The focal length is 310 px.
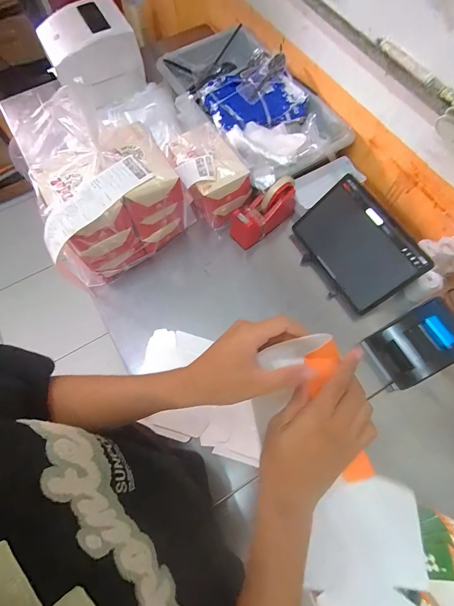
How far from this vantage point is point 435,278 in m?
0.62

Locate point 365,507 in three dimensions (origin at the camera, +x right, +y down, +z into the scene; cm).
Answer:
(14.7, 21.6, 33.2)

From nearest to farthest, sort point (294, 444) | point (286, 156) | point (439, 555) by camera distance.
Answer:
point (294, 444), point (439, 555), point (286, 156)

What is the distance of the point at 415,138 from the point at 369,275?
269 mm

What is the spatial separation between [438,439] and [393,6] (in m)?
0.82

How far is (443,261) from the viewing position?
23.28 inches

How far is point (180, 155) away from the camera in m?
0.65

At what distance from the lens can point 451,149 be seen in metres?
0.54

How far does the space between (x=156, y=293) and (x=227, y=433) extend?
34.7 centimetres

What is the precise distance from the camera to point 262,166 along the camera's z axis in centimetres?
68.8

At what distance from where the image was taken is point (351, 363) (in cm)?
32.3

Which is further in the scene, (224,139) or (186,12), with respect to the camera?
(186,12)

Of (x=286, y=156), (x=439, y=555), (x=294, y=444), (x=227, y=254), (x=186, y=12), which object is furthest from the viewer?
(x=186, y=12)

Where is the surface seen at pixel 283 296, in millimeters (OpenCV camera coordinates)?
(131, -15, 723)

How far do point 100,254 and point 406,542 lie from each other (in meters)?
0.61

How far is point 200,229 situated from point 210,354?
1.493 ft

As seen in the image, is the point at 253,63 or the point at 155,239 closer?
the point at 155,239

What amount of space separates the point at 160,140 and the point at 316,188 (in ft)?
1.30

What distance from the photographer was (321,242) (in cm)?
68.1

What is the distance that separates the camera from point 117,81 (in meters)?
0.83

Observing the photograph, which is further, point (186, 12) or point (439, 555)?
point (186, 12)

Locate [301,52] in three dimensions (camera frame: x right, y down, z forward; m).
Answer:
(0.178, -0.599, 0.748)

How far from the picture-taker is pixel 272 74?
0.74 metres
